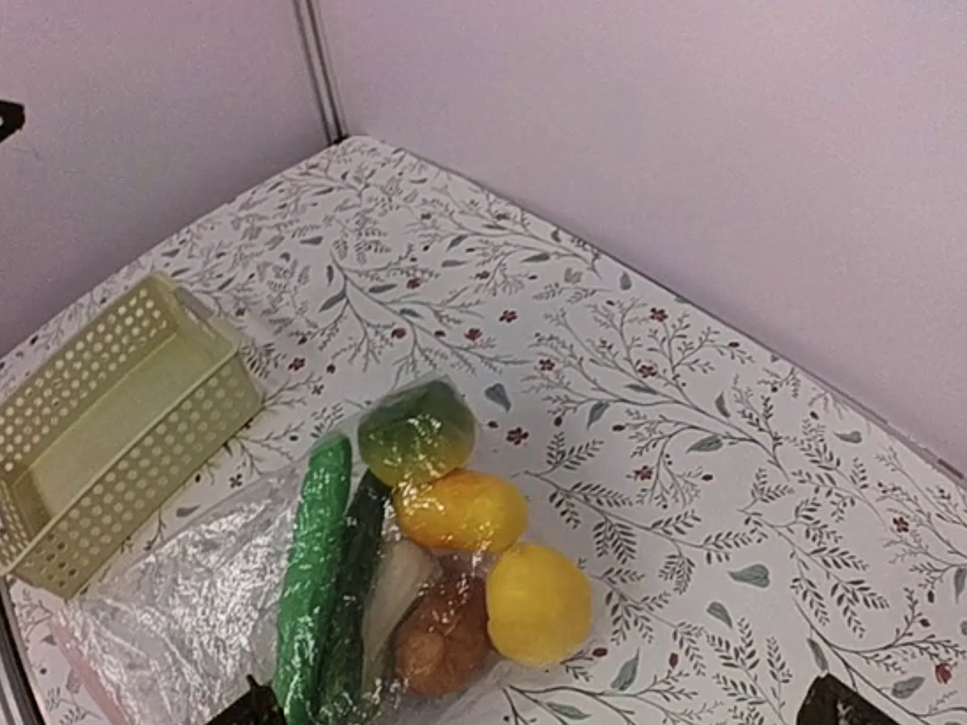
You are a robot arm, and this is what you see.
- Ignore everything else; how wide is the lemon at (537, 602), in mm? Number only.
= 62
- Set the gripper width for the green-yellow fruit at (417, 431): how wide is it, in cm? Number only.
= 7.6
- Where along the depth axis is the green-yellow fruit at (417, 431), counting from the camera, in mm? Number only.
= 355
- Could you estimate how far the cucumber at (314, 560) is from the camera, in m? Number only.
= 0.322
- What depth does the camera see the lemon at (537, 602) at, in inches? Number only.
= 13.0
